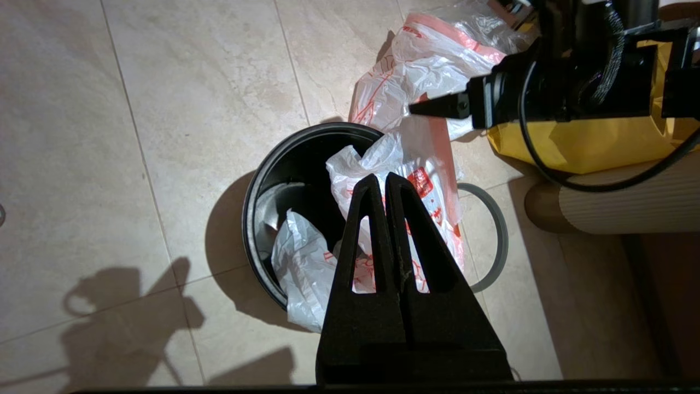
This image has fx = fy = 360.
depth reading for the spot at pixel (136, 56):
0.631 m
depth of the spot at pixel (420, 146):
0.447 m
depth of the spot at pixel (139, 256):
0.595 m
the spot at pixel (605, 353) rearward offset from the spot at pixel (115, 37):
0.299 m
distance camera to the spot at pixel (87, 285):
0.564 m
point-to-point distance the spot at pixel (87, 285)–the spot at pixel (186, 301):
0.149 m
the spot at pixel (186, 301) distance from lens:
0.613 m
